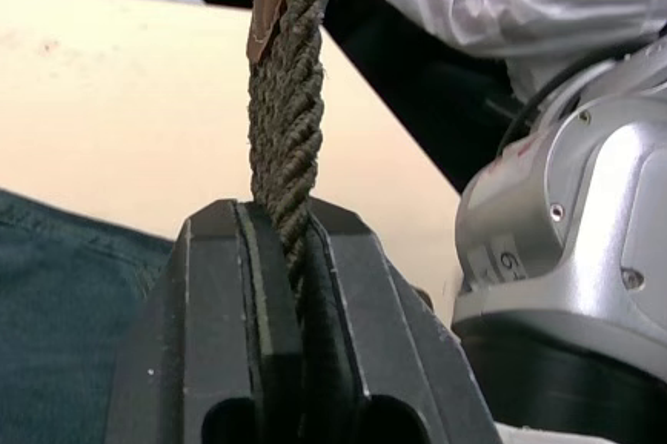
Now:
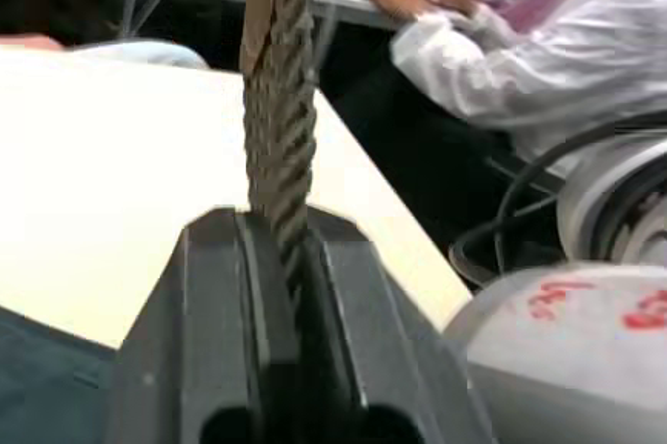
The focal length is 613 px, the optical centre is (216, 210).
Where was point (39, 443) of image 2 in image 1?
[66, 300]
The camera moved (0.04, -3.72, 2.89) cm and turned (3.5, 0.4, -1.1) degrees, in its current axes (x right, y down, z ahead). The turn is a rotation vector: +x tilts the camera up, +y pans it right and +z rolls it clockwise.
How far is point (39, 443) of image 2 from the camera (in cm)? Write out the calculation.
In image 1: (66, 300)
Lens distortion: small
Without the rotation = (66, 300) rotated by (-3.5, -0.4, 1.1) degrees = (58, 336)
Disparity in y = 336 - 443 = -107 px
Pixels from centre = 336 - 210 = 126 px
Depth = (focal length · move down - pixels from centre · move ahead) / disparity = (613 · (-3.72) - 126 · 2.89) / (-107) = (-2280.36 - 364.14) / (-107) = -2644.5 / (-107) = 24.7 cm
